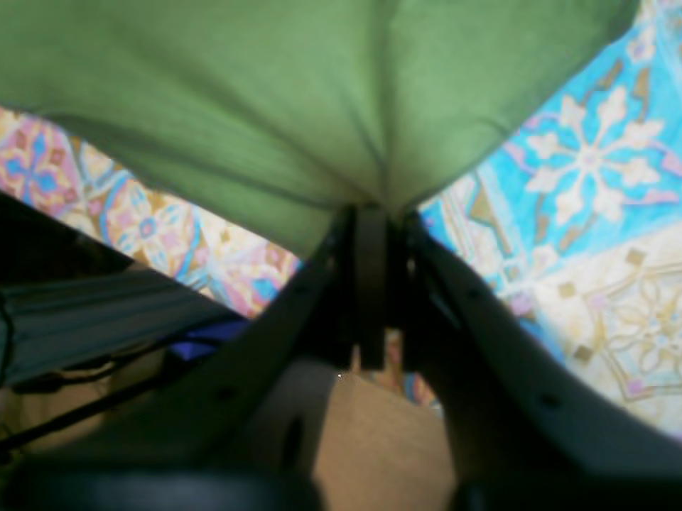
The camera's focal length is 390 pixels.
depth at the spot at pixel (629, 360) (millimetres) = 175
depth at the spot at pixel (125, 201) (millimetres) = 294
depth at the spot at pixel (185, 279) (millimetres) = 276
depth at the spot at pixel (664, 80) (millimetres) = 161
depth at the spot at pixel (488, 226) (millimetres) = 197
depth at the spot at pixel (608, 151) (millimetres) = 172
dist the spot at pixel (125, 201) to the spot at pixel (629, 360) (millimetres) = 327
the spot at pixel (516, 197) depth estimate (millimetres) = 190
